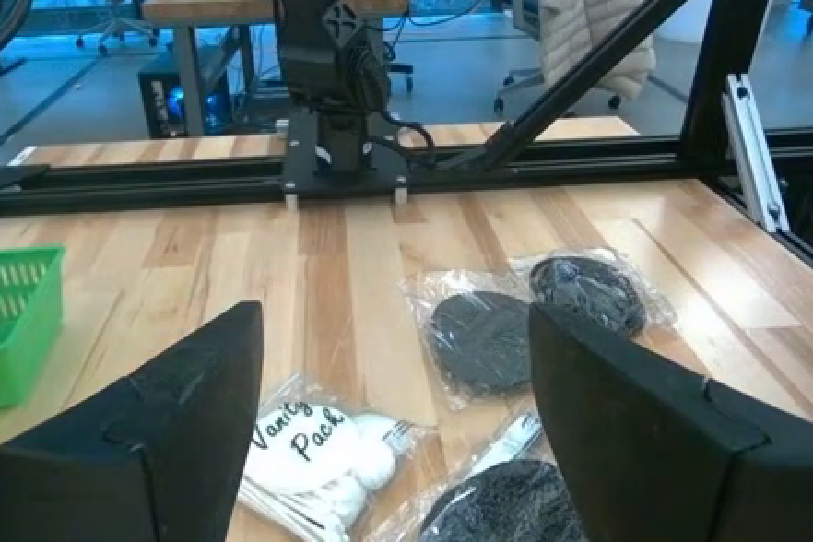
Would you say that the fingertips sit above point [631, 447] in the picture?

Yes.

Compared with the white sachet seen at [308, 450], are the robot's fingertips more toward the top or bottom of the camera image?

The robot's fingertips are nearer the top of the camera image than the white sachet seen at [308, 450].

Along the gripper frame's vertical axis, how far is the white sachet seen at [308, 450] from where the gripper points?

You'd move 6.2 in down.

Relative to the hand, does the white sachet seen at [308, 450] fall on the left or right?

That's left.

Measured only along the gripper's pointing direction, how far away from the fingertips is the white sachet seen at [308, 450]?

Estimated 5.9 in.

